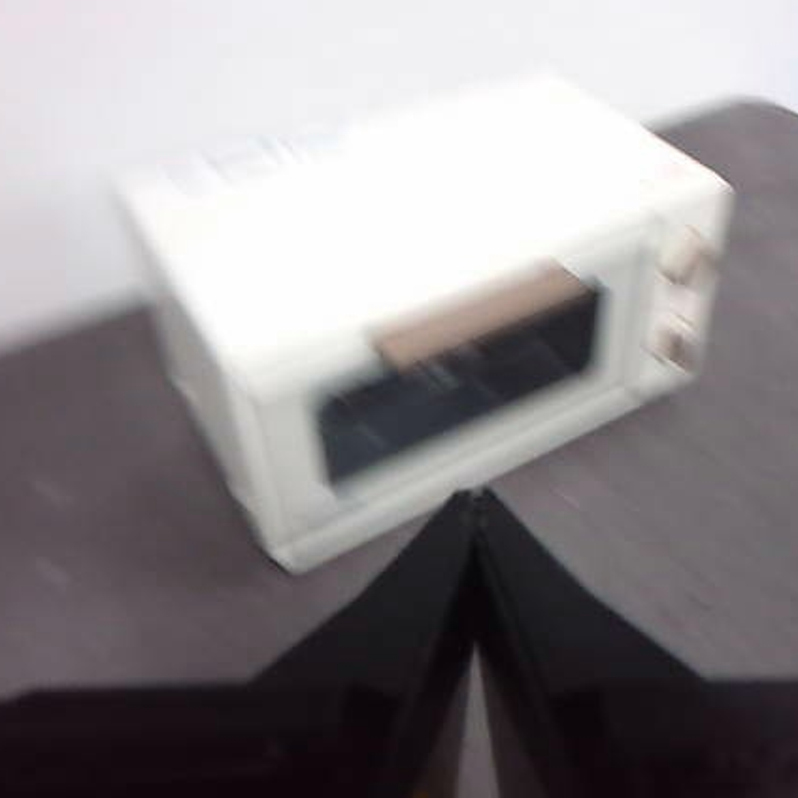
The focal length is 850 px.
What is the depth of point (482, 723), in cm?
51.8
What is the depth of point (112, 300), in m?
0.825
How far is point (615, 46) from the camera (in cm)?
99.0
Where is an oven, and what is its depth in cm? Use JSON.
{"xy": [421, 214], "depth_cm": 55.5}
